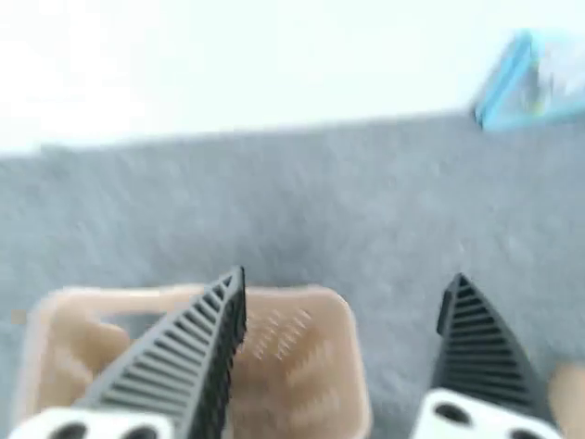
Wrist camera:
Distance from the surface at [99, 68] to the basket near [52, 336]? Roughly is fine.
28 cm
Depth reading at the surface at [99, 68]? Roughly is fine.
39 cm
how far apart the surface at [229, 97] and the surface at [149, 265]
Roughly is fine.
20 cm
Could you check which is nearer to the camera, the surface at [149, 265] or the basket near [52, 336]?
the basket near [52, 336]
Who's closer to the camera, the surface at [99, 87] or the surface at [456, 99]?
the surface at [99, 87]
